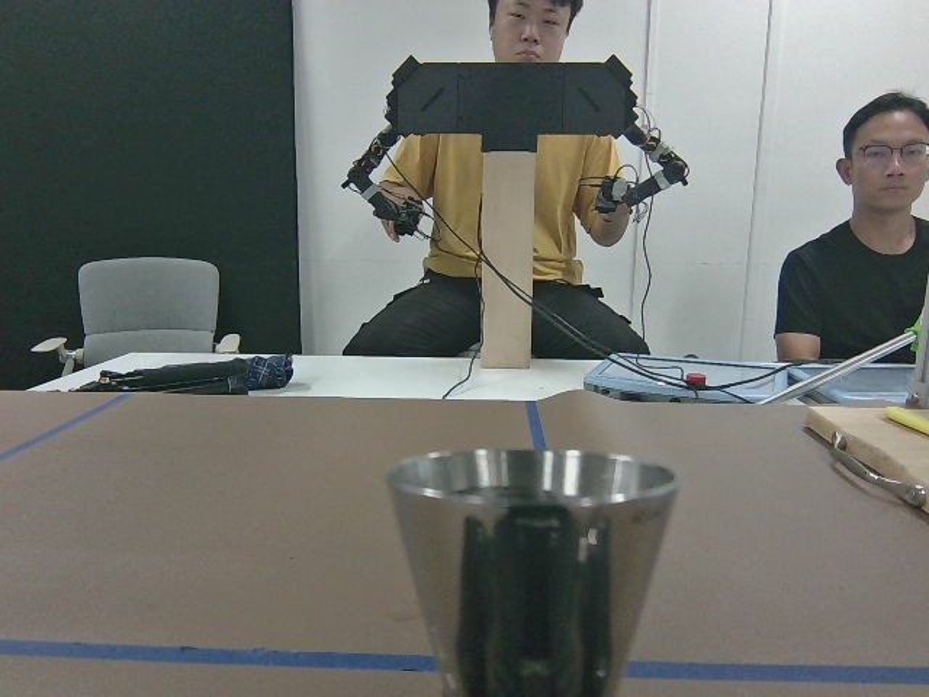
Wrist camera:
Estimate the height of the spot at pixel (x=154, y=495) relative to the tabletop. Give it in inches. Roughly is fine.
~0 in
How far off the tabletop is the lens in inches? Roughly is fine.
~7 in
